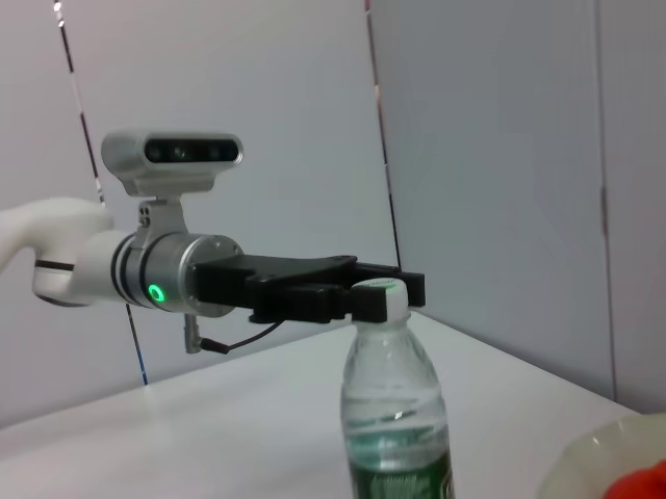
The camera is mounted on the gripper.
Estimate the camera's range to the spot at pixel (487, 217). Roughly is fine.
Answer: 767 mm.
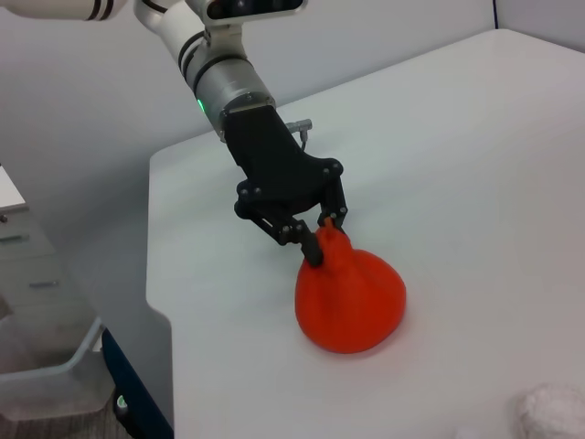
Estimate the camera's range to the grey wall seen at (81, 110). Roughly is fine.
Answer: 805 mm.
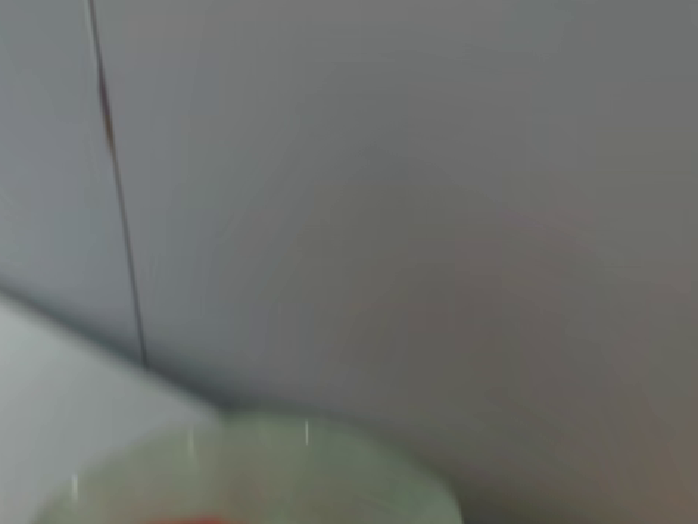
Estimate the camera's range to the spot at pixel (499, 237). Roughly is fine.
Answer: 395 mm.
